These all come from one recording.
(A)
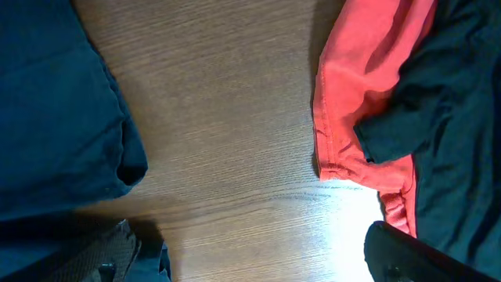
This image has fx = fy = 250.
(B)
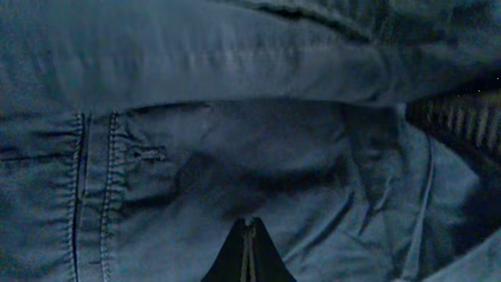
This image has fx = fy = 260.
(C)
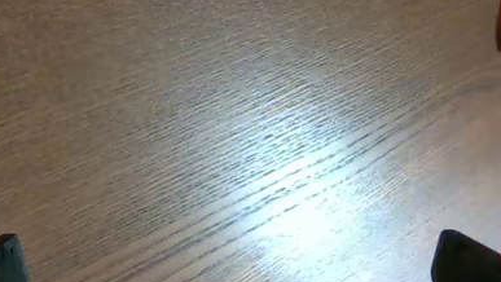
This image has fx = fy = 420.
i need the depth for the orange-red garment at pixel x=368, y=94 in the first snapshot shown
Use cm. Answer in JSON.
{"result_cm": 21.6}

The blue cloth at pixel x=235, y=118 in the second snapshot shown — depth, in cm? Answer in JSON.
{"result_cm": 17.7}

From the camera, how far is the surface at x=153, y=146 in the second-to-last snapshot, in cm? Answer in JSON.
{"result_cm": 16.1}

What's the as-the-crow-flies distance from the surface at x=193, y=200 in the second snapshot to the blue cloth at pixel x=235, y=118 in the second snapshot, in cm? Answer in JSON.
{"result_cm": 6.2}

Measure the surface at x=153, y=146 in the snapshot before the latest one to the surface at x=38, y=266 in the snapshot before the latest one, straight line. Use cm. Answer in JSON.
{"result_cm": 8.9}

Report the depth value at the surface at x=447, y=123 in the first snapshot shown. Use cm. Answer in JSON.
{"result_cm": 23.2}

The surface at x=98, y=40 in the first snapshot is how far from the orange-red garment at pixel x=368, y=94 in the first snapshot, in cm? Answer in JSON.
{"result_cm": 24.7}

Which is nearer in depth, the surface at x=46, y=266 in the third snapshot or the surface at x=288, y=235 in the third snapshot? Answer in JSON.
{"result": "surface at x=46, y=266 in the third snapshot"}

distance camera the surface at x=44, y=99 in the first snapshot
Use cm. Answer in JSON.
{"result_cm": 24.8}

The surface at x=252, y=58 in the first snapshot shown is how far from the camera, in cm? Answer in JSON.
{"result_cm": 23.3}

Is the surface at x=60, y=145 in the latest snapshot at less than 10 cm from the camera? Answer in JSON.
{"result": false}

